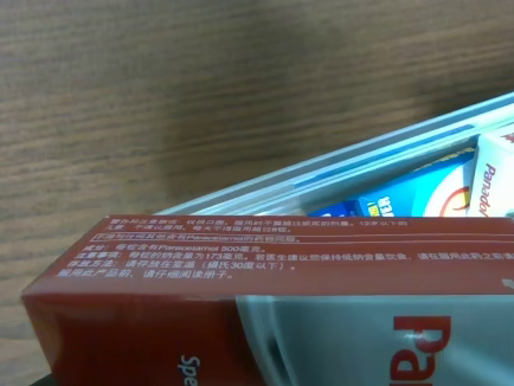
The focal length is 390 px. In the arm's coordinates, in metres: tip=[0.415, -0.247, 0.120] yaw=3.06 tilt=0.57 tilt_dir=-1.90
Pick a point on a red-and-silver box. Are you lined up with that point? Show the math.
Red-and-silver box: at (219, 320)
Going straight down, the gripper lands at: (299, 350)
Error right in the image ≈ -0.017 m
Error up in the image ≈ 0.014 m
Image right, in the arm's axes = (cos(yaw), sin(yaw)) = (cos(3.06), sin(3.06)) = (-0.997, 0.082)
Image up, in the arm's axes = (-sin(yaw), cos(yaw)) = (-0.082, -0.997)
Move = error right * image right + error up * image up = -0.017 * (-0.997, 0.082) + 0.014 * (-0.082, -0.997) = (0.016, -0.015) m
Target = tip + move = (0.415, -0.247) + (0.016, -0.015) = (0.431, -0.262) m
Distance to move = sqrt(0.016^2 + (-0.015)^2) = 0.022 m
Lined up (within 0.02 m)? 0.022 >= 0.02, so no
